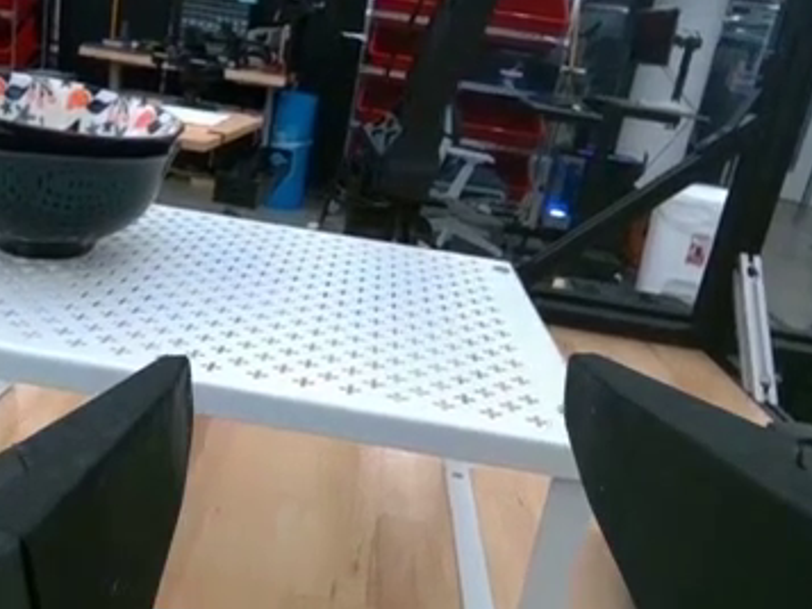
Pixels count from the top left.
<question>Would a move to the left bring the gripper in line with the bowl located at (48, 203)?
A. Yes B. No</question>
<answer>A</answer>
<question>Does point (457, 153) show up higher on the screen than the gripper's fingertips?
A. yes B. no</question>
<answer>A</answer>
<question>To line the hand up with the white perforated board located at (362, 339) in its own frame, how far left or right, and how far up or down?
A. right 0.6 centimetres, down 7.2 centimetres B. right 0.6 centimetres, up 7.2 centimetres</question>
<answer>A</answer>
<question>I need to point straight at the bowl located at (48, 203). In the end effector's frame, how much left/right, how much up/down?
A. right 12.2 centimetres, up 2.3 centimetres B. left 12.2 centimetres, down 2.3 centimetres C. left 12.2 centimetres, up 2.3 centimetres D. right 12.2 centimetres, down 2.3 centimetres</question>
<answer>B</answer>
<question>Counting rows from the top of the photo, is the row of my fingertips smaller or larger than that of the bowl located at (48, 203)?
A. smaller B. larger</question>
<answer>B</answer>
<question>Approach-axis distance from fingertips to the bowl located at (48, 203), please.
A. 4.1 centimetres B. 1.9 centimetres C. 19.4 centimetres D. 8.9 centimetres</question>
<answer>C</answer>
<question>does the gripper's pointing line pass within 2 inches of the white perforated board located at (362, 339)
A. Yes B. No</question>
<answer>B</answer>
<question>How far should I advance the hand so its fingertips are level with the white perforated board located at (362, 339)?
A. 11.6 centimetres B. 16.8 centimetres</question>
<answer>B</answer>
